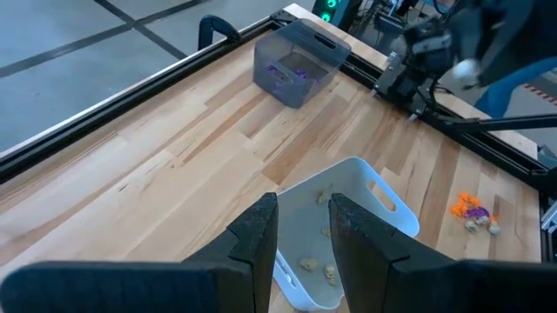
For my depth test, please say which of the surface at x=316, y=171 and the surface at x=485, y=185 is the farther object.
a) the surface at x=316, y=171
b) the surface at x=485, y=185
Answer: b)
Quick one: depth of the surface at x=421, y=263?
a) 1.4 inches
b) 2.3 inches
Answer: b)
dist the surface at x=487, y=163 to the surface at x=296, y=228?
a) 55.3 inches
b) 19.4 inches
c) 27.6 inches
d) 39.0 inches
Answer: b)
